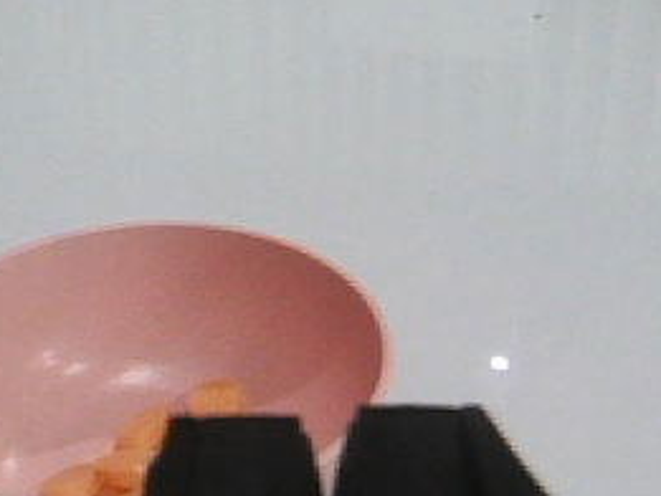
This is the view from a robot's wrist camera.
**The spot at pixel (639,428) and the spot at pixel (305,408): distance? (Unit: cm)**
11.2

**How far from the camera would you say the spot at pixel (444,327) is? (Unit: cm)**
46.0

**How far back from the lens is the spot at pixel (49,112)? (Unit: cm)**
60.9

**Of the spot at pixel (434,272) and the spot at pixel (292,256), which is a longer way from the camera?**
spot at pixel (434,272)

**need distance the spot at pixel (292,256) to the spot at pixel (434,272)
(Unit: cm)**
11.2

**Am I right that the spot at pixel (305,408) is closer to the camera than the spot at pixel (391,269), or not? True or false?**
True.

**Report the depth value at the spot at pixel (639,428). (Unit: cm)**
41.4

